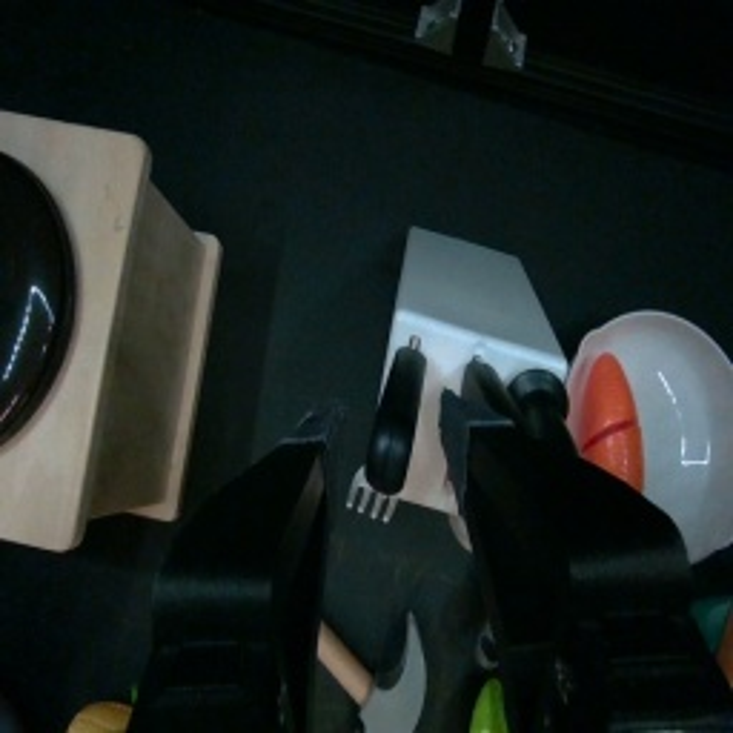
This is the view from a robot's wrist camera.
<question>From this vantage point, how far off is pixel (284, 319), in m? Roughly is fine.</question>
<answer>Approx. 0.31 m.</answer>
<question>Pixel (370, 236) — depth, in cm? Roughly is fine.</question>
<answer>Approx. 31 cm.</answer>
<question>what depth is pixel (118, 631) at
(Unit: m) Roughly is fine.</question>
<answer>Approx. 0.29 m.</answer>
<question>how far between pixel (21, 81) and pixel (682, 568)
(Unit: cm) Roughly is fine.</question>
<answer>Approx. 45 cm.</answer>
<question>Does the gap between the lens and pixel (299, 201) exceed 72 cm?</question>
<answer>Nope.</answer>
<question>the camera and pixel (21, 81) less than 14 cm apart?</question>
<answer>Nope.</answer>
